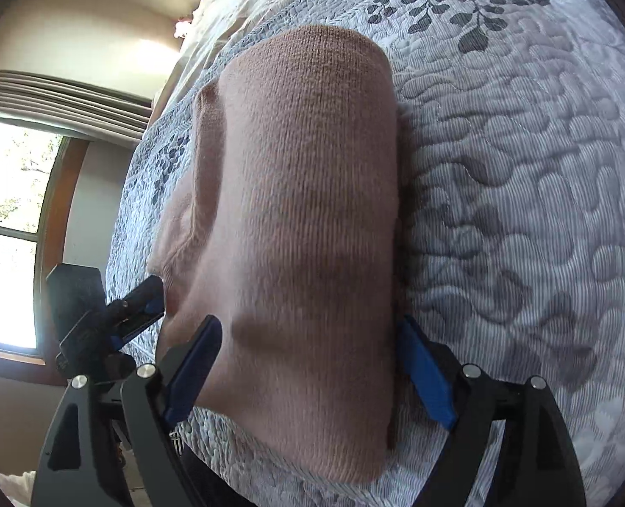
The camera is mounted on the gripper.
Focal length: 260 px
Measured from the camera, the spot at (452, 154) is 12.1 centimetres away.
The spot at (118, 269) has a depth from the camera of 63.0 centimetres.
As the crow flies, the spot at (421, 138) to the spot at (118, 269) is 83.0 centimetres.
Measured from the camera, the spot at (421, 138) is 13.7 centimetres away.
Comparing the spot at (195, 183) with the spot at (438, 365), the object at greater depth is the spot at (195, 183).
